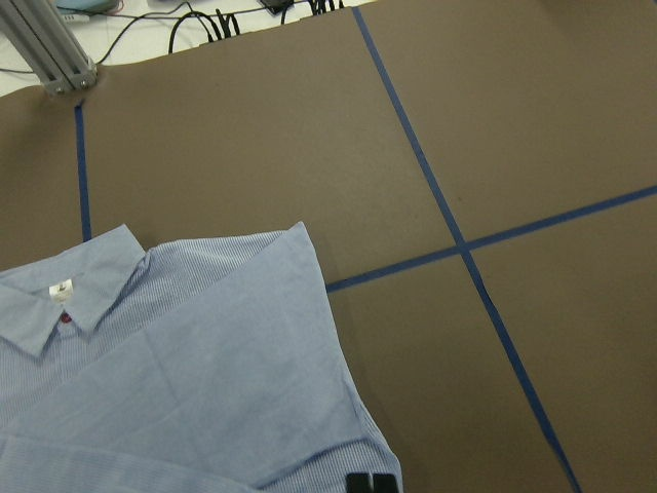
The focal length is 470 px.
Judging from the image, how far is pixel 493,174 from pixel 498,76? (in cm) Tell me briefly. As the crow flies, pixel 493,174 to pixel 498,76 is 15.2 cm.
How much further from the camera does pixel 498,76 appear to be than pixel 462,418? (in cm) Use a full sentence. Along the optical axis, pixel 498,76 lies beyond pixel 462,418 by 17.6 cm.
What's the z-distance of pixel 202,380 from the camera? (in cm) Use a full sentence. From the viewpoint of this photo, pixel 202,380 is 45.6 cm away.
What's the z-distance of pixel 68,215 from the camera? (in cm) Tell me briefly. Pixel 68,215 is at a depth of 55.8 cm.
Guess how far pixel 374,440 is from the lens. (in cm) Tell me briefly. Looking through the camera, pixel 374,440 is about 42.4 cm away.
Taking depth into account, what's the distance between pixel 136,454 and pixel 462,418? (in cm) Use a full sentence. The direct distance between pixel 136,454 and pixel 462,418 works out to 29.8 cm.
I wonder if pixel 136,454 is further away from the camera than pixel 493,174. No
